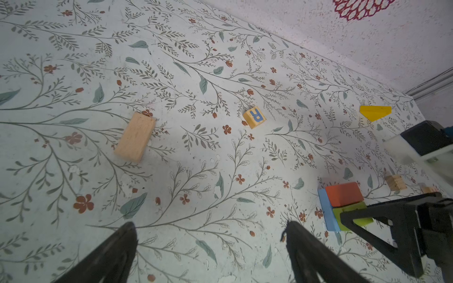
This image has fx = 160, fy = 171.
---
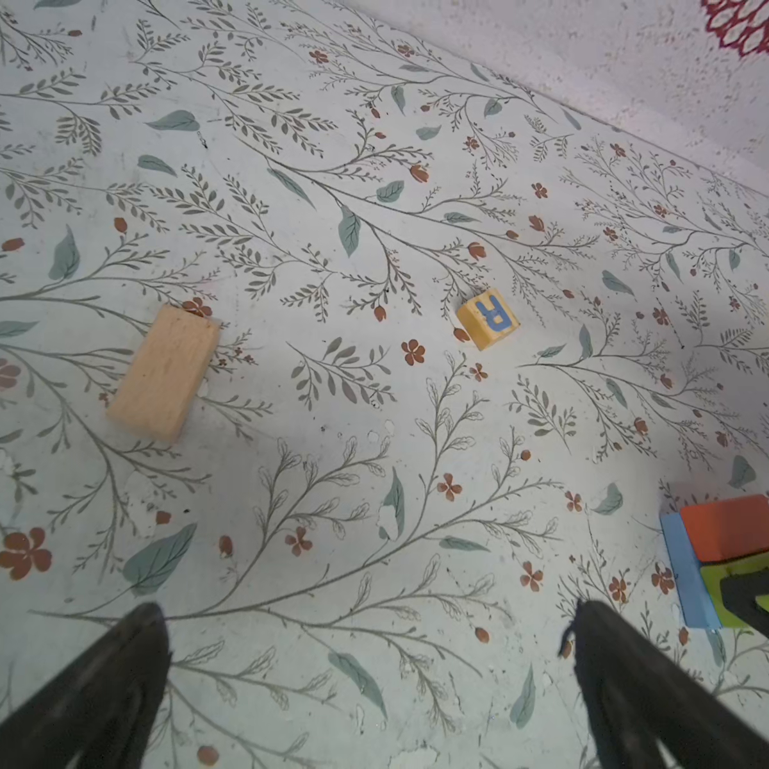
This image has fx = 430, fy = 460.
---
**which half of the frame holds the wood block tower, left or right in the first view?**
right

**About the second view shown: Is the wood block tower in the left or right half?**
right

